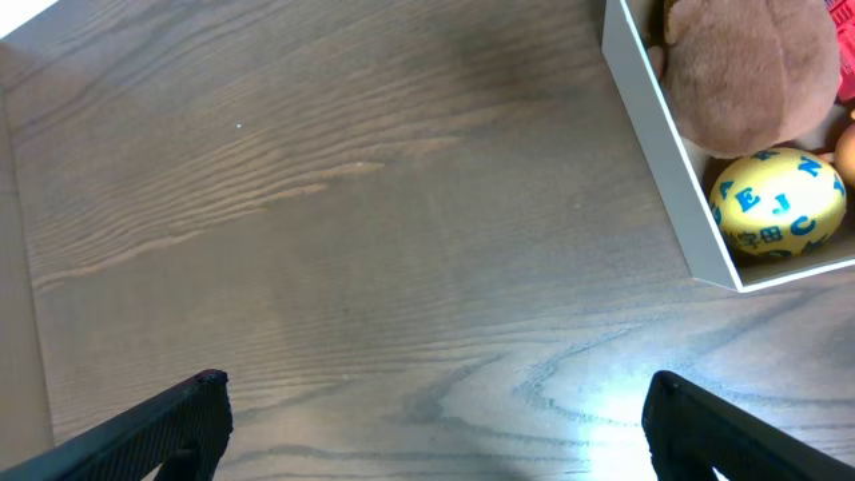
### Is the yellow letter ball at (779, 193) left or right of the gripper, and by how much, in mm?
194 millimetres right.

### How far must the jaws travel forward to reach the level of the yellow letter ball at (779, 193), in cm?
15.6 centimetres.

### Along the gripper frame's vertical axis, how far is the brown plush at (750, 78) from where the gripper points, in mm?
50 millimetres up.

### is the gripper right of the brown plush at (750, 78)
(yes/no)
No.

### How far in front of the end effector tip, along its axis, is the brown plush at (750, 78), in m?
0.166 metres.

